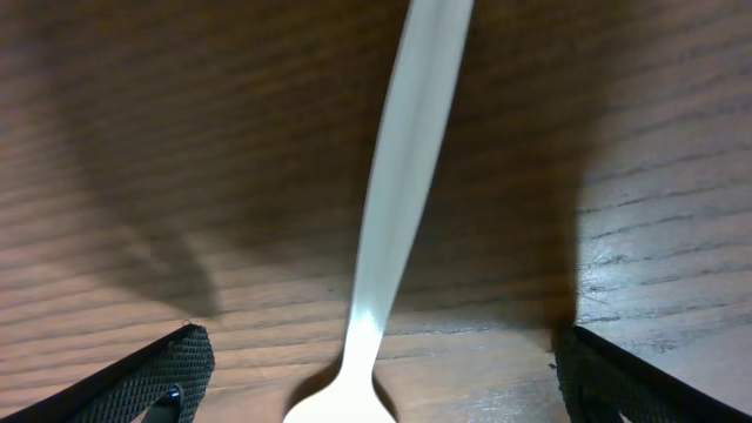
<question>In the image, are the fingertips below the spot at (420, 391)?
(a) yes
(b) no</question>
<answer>b</answer>
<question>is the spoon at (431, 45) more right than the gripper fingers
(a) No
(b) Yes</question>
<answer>b</answer>
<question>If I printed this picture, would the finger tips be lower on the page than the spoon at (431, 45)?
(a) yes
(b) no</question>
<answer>a</answer>
